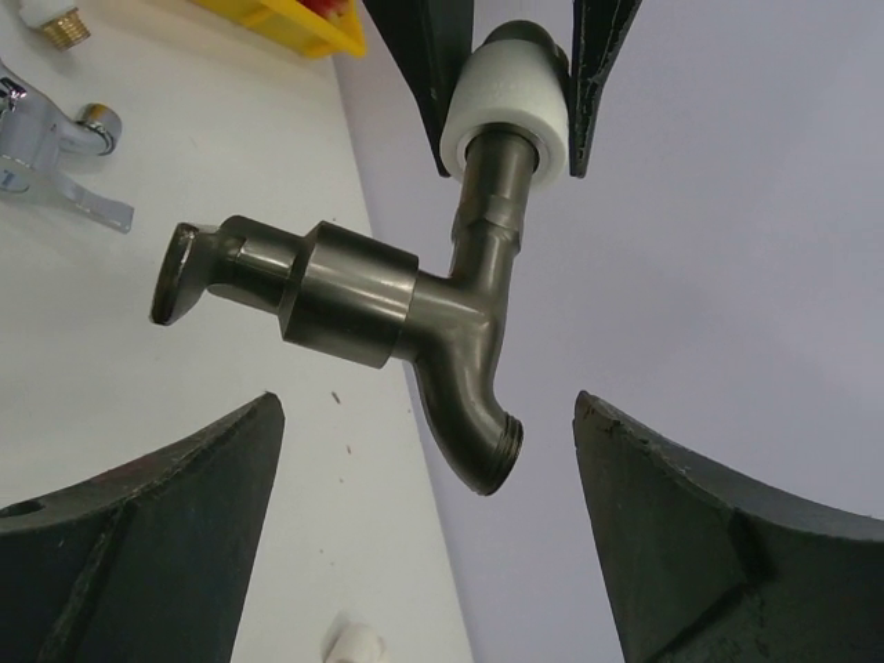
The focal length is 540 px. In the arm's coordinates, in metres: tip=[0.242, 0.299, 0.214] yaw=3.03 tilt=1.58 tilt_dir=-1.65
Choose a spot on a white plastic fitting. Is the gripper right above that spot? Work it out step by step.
White plastic fitting: at (507, 83)
Going straight down, the gripper lands: left of the image
Offset right in the image: about -0.050 m, ignoring height (the point only appears right of the landing spot because of the viewpoint)
Offset up in the image: about 0.064 m
Image right, in the arm's axes = (cos(yaw), sin(yaw)) = (cos(3.03), sin(3.03)) = (-0.994, 0.111)
Image up, in the arm's axes = (-sin(yaw), cos(yaw)) = (-0.111, -0.994)
Move = offset right * image right + offset up * image up = -0.050 * (-0.994, 0.111) + 0.064 * (-0.111, -0.994) = (0.043, -0.069) m
Goal = tip + move = (0.242, 0.299) + (0.043, -0.069) = (0.285, 0.230) m
Distance to move = sqrt(0.043^2 + (-0.069)^2) = 0.081 m
Lined up (within 0.02 m)? 0.081 >= 0.02, so no
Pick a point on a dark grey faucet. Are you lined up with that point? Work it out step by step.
Dark grey faucet: at (351, 297)
Going straight down, the gripper lands: left of the image
Offset right in the image: about -0.044 m, ignoring height (the point only appears right of the landing spot because of the viewpoint)
Offset up in the image: about 0.000 m
Image right, in the arm's axes = (cos(yaw), sin(yaw)) = (cos(3.03), sin(3.03)) = (-0.994, 0.111)
Image up, in the arm's axes = (-sin(yaw), cos(yaw)) = (-0.111, -0.994)
Move = offset right * image right + offset up * image up = -0.044 * (-0.994, 0.111) + 0.000 * (-0.111, -0.994) = (0.044, -0.005) m
Goal = tip + move = (0.242, 0.299) + (0.044, -0.005) = (0.286, 0.294) m
Distance to move = sqrt(0.044^2 + (-0.005)^2) = 0.044 m
Lined up (within 0.02 m)? 0.044 >= 0.02, so no
